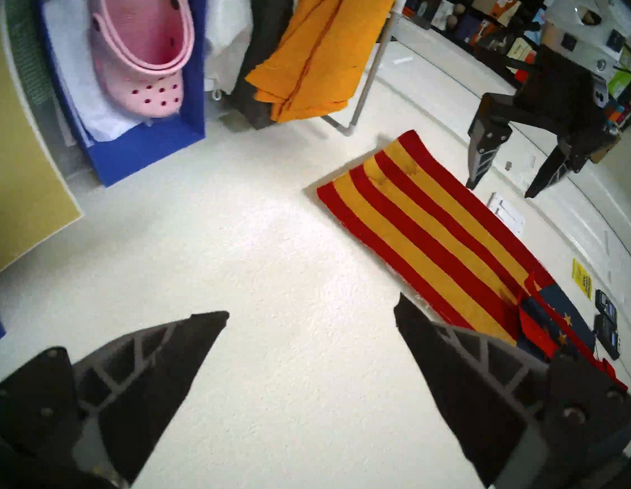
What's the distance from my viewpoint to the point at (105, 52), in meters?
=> 0.226 m.
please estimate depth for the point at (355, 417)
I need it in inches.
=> 13.2 in.
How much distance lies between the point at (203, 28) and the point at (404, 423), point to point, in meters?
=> 0.548 m.
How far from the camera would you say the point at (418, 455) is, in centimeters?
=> 32.7 cm.
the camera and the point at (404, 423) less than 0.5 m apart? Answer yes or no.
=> Yes.
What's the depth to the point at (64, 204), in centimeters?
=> 26.6 cm.
